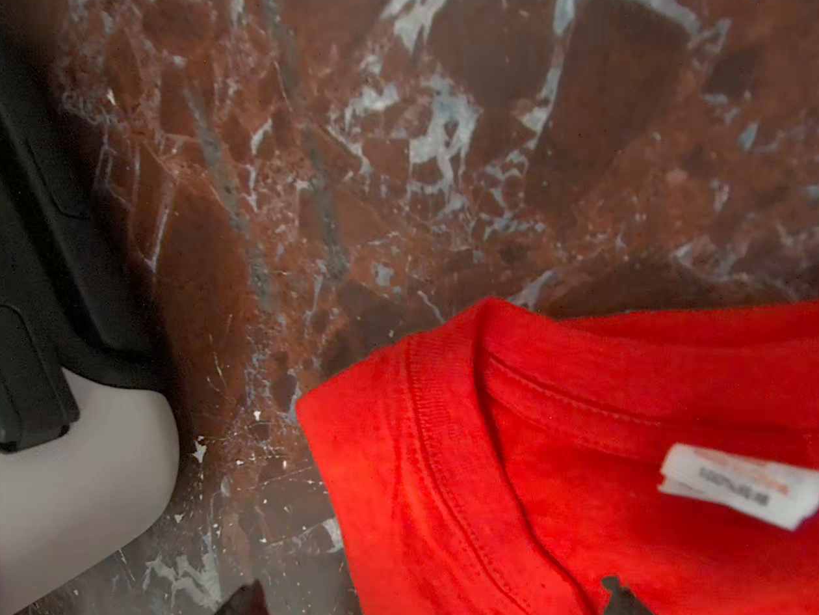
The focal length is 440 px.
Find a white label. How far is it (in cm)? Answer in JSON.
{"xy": [745, 485], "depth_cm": 9.8}
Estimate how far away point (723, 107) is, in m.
0.106
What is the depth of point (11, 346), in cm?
15.6
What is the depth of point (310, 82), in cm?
15.8
